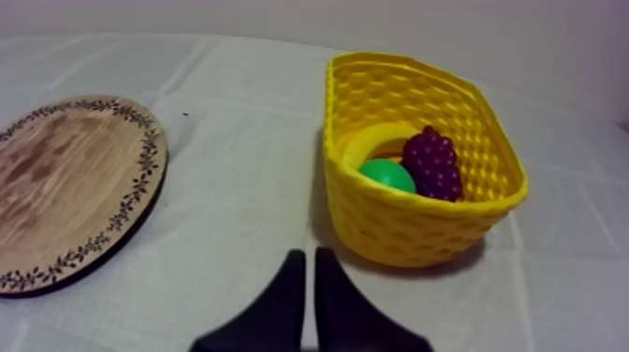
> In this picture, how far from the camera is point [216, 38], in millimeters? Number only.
599
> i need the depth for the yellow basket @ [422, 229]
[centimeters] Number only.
26.4
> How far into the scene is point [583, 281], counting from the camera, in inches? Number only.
13.0
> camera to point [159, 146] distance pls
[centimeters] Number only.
37.1
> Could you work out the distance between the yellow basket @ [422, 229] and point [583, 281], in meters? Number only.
0.247
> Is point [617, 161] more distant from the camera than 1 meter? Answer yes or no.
No
